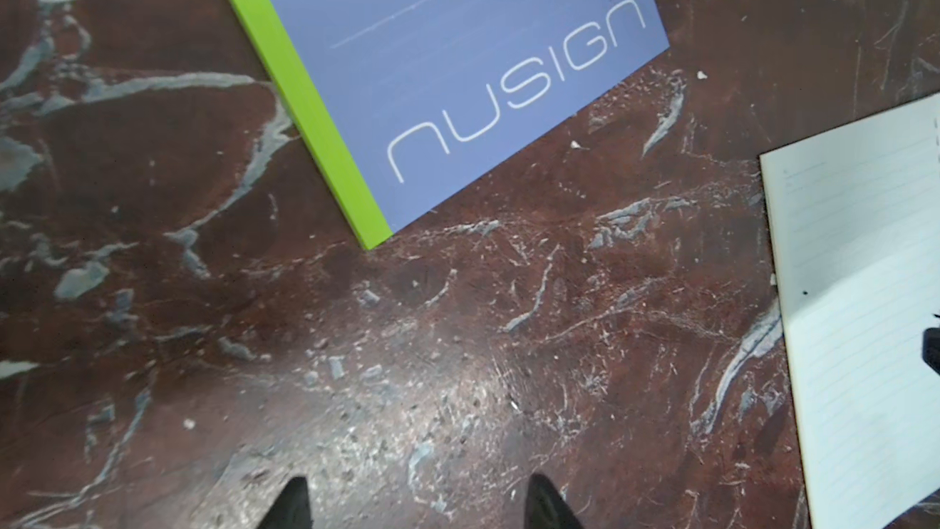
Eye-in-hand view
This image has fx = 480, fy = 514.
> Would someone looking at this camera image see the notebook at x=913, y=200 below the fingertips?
No.
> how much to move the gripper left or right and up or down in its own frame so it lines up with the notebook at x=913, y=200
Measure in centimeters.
Move 28.1 centimeters to the right and 2.2 centimeters down.
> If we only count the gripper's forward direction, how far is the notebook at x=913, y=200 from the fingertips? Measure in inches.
Approximately 7.2 inches.
